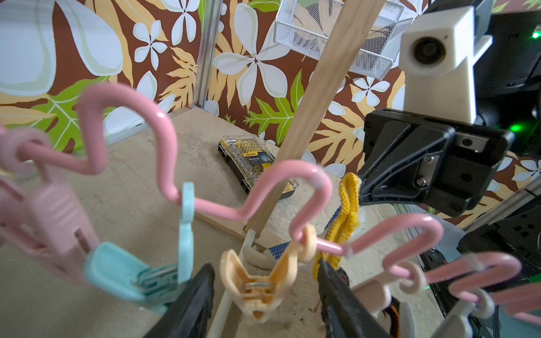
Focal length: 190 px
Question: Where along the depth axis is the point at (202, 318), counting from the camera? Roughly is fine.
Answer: Approx. 8 cm

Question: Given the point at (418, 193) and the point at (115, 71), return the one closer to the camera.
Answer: The point at (418, 193)

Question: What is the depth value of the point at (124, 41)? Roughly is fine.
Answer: Approx. 35 cm

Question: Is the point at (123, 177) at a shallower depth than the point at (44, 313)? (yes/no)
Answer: No

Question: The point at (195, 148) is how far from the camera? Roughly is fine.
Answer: Approx. 45 cm

